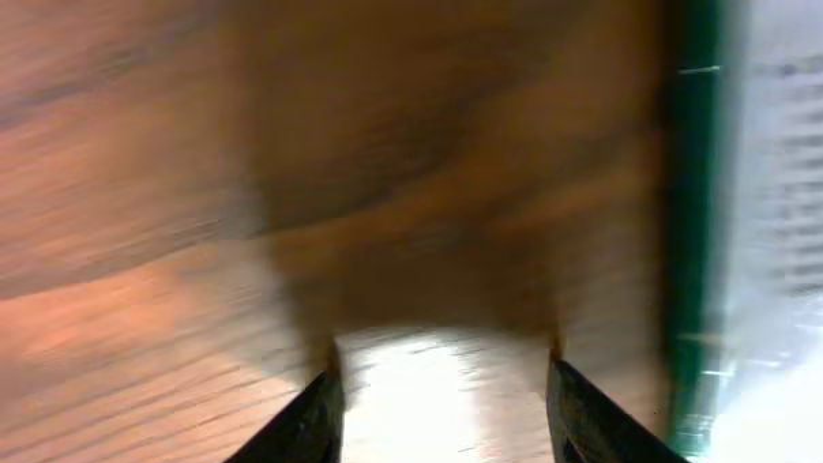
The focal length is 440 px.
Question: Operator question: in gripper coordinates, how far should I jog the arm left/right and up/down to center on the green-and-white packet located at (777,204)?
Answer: 6.5 centimetres to the right, then 4.3 centimetres up

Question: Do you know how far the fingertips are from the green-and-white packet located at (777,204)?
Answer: 7.9 centimetres

